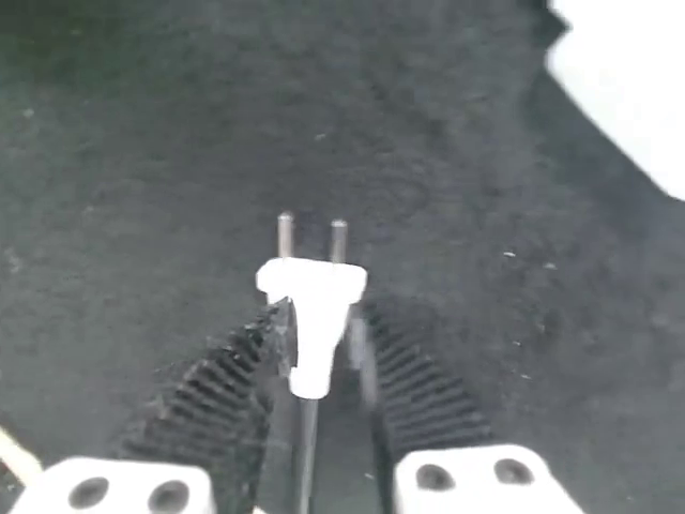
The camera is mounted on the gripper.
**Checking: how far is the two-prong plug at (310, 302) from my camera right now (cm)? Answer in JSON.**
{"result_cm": 12.2}

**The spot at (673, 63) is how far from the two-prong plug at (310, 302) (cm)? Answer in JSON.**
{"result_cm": 9.4}

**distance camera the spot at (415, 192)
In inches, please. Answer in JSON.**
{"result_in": 4.7}

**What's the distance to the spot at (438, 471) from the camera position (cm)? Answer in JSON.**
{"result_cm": 7.6}

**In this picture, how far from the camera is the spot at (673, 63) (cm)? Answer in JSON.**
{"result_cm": 9.9}

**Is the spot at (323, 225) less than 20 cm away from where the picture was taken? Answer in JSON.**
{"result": true}

